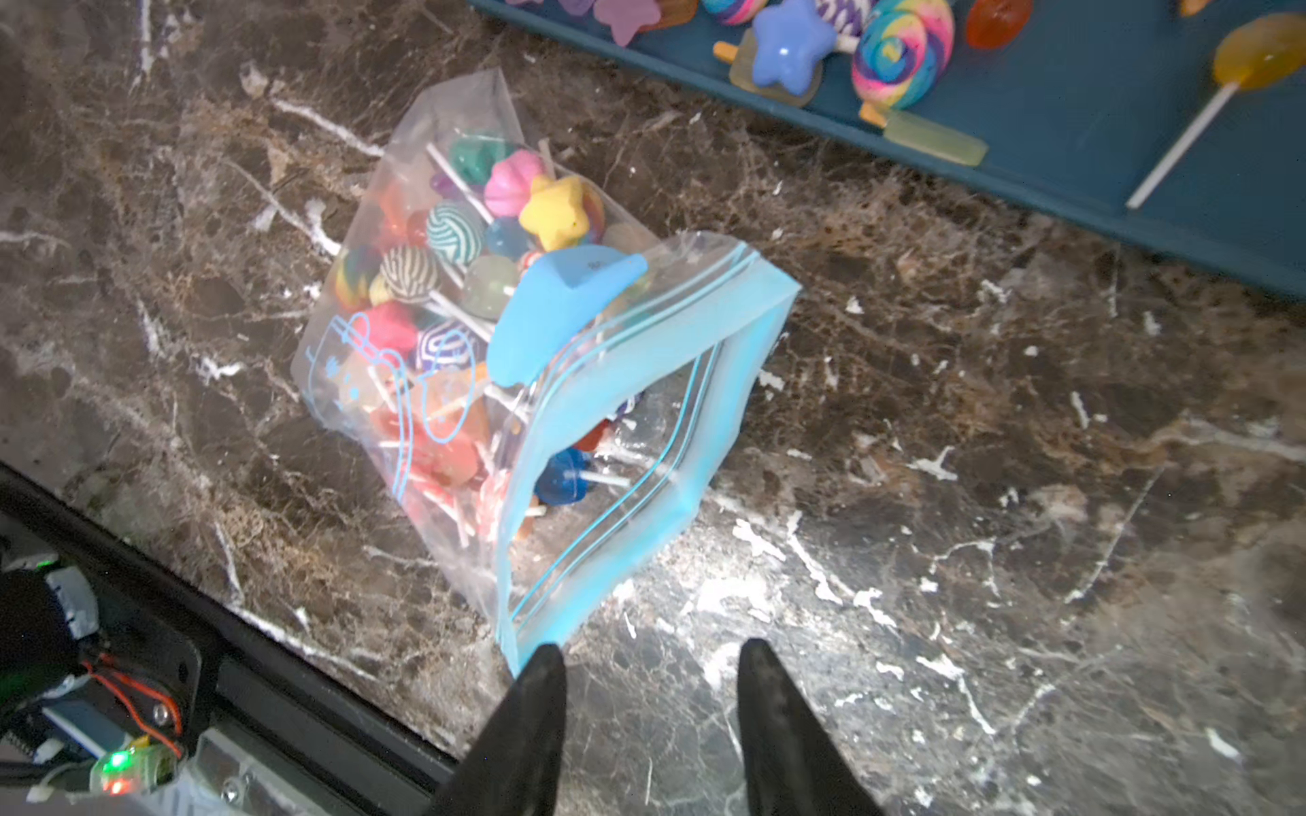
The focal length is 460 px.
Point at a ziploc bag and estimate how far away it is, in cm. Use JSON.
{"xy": [532, 352], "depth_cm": 11.5}
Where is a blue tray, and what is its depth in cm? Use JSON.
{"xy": [1077, 103], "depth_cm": 12.5}
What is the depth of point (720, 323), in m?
0.11
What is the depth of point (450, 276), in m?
0.16
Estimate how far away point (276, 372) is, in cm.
21.1
